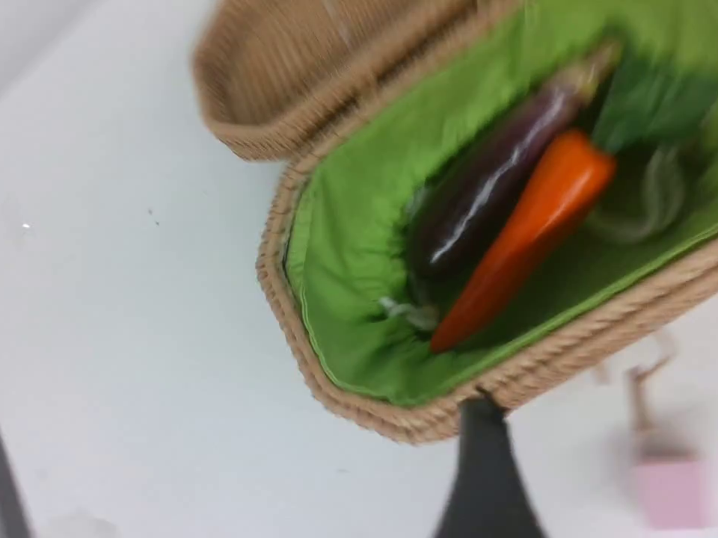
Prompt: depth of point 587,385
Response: 41.2 cm

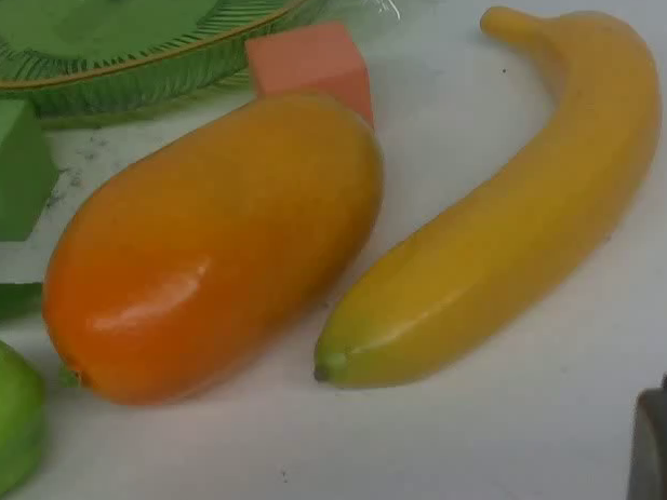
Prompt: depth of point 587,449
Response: 24.9 cm

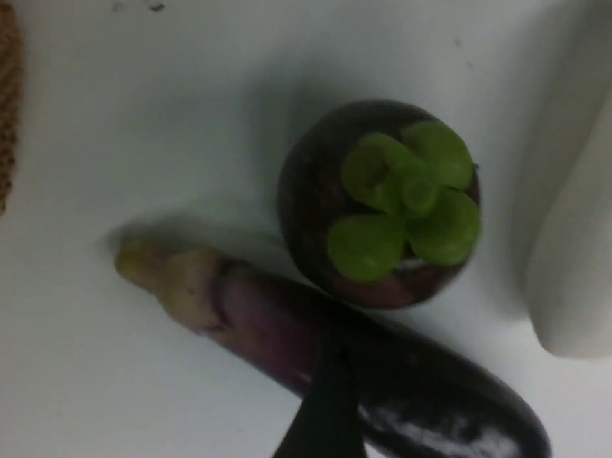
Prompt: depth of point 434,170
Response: 15.2 cm

